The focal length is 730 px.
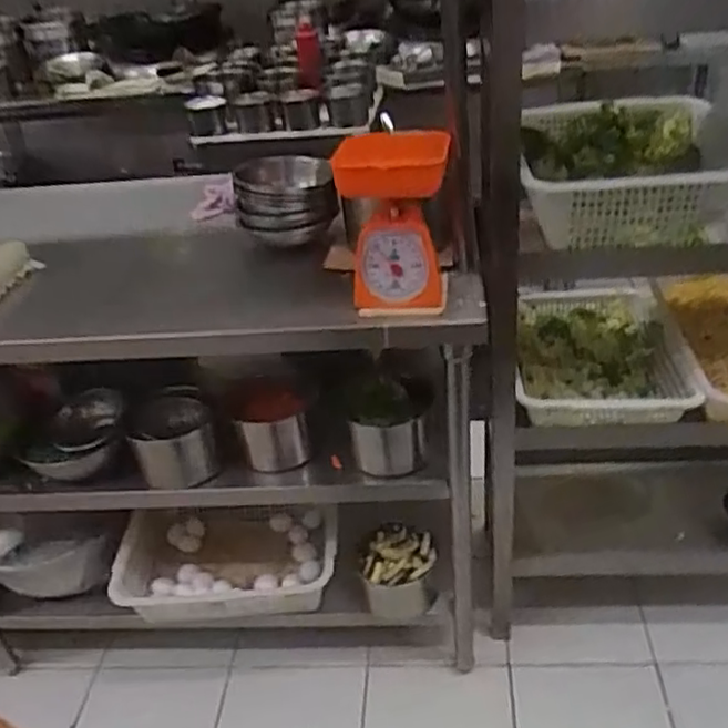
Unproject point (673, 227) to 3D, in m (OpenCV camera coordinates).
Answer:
(0.452, -0.198, 1.077)

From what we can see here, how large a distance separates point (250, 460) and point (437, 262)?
502 millimetres

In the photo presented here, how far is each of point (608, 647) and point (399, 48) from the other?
77.91 inches

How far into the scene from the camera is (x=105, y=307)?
1.38 metres

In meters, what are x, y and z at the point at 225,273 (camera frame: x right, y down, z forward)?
(-0.250, -0.162, 1.355)

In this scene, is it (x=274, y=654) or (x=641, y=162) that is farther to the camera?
(x=274, y=654)

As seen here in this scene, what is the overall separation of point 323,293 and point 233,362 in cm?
25.9

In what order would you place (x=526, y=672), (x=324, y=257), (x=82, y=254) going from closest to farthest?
(x=324, y=257), (x=82, y=254), (x=526, y=672)

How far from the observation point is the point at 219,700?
1561 mm

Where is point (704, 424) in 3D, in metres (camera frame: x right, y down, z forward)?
(0.603, 0.108, 1.275)

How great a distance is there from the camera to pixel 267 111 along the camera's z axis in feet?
7.22

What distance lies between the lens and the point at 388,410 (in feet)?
4.33

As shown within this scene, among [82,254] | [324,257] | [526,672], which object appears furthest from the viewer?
[526,672]

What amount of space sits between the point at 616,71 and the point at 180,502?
203.3 centimetres

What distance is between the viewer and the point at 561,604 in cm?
160.1

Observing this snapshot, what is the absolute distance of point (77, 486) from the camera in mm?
1334

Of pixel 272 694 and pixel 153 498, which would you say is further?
pixel 272 694

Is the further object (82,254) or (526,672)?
(526,672)

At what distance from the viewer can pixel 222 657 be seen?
1620 mm

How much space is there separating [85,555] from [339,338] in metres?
0.82

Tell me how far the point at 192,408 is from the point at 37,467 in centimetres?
28.9

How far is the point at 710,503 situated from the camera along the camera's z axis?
159.3 centimetres

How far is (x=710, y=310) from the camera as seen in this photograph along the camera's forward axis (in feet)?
4.70
